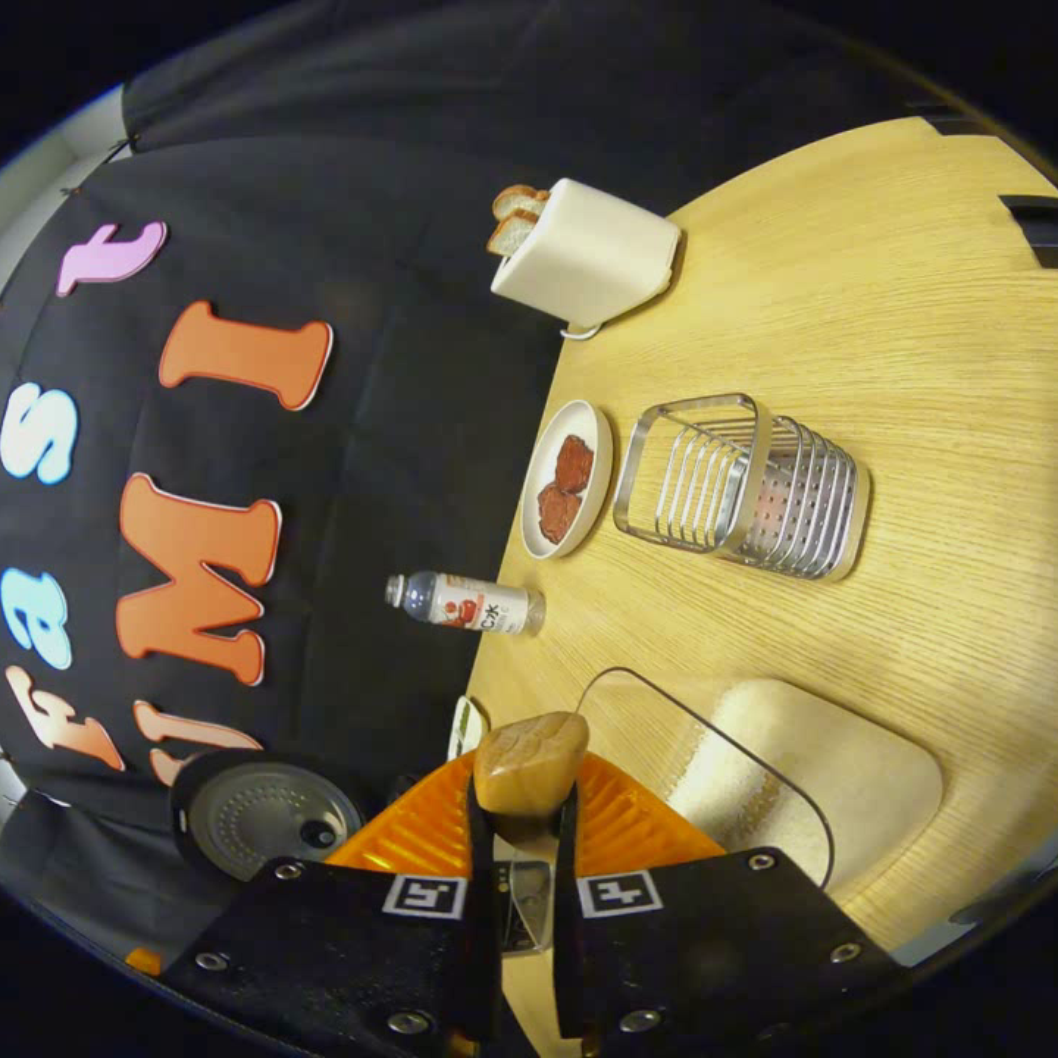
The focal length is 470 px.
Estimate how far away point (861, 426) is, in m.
0.198
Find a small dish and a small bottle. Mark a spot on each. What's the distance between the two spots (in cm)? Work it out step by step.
Small dish: pixel (581, 423), depth ≈ 56.5 cm
Small bottle: pixel (450, 600), depth ≈ 51.7 cm
Gap across the image ≈ 28.5 cm
Depth gap = 56.5 - 51.7 = 4.8 cm
Distance = √(gap across the image² + depth gap²) = √(28.5² + 4.8²) = 28.9 cm
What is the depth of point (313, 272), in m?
0.601
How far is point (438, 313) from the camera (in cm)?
68.4
